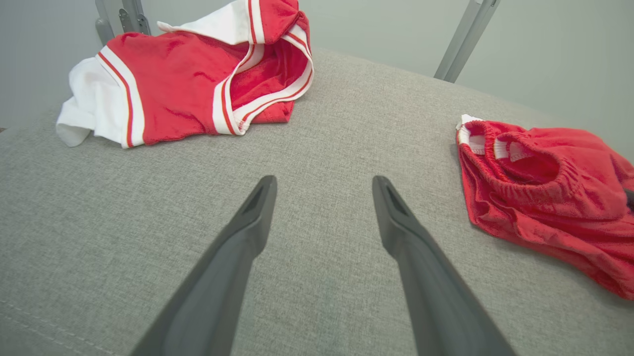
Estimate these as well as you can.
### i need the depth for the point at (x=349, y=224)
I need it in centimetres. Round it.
Maybe 18 centimetres.

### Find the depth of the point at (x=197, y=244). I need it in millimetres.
It's about 156 millimetres away.

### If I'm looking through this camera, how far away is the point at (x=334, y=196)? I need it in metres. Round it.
About 0.19 metres.

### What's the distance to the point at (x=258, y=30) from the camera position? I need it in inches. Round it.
The depth is 9 inches.

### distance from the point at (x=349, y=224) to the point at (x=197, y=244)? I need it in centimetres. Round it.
Around 10 centimetres, point to point.

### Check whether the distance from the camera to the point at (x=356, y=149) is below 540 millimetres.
Yes

